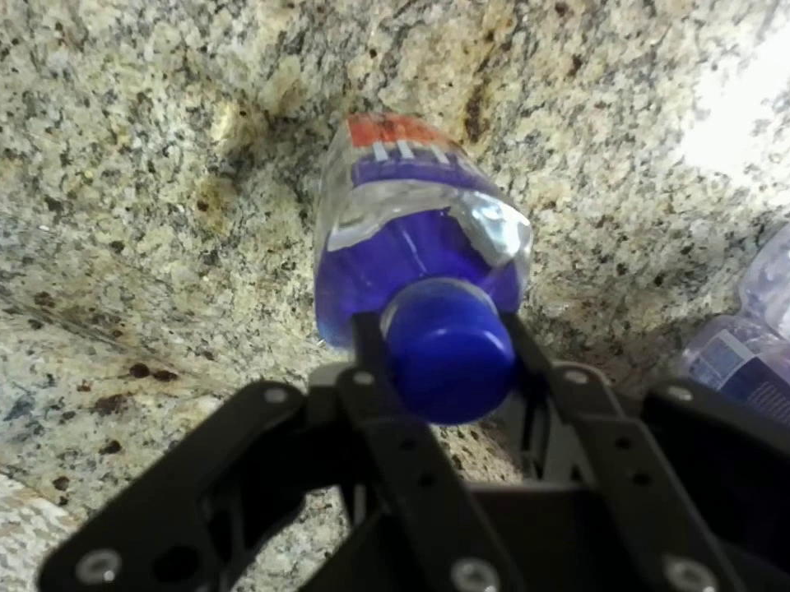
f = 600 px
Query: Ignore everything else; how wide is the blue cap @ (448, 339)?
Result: 2.8cm
